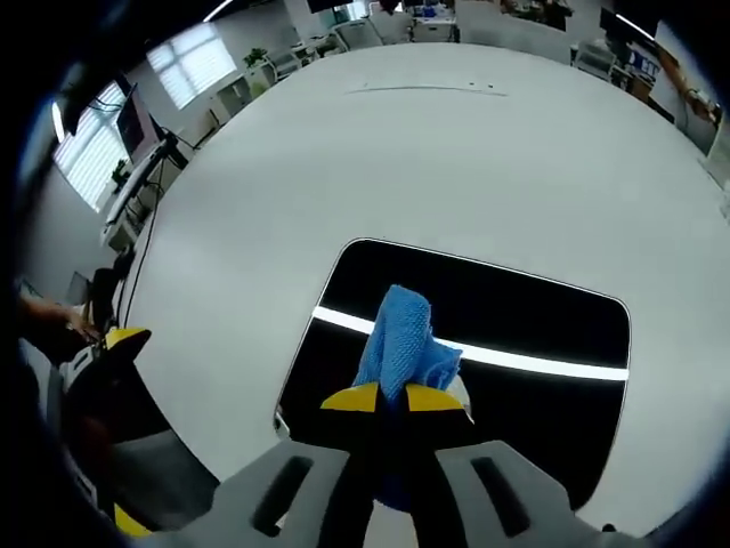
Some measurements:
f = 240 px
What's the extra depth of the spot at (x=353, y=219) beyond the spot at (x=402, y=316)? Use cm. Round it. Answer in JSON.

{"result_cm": 9}

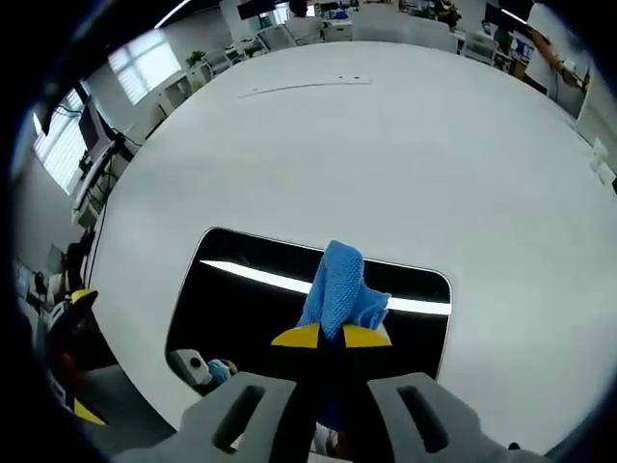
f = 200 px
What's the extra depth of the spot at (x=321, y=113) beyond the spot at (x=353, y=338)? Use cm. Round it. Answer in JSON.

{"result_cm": 18}

